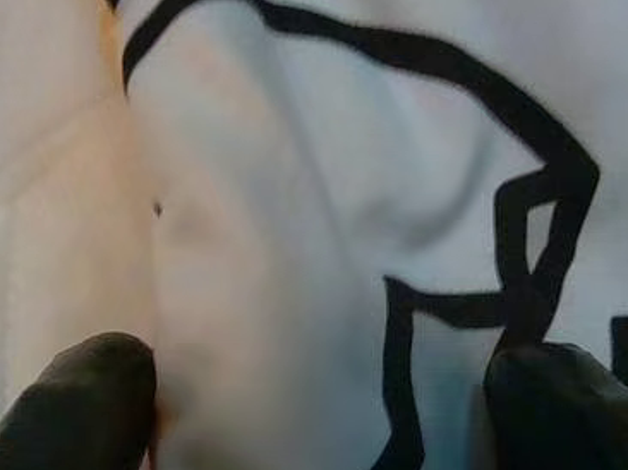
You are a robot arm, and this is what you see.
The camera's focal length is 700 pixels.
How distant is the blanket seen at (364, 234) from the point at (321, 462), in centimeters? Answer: 3.2
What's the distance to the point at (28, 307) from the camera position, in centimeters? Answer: 11.1
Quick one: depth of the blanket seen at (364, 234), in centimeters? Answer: 9.9
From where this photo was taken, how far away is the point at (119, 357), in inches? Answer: 3.4
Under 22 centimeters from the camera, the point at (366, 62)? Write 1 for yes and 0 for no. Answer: 1
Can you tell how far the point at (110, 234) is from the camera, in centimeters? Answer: 11.3
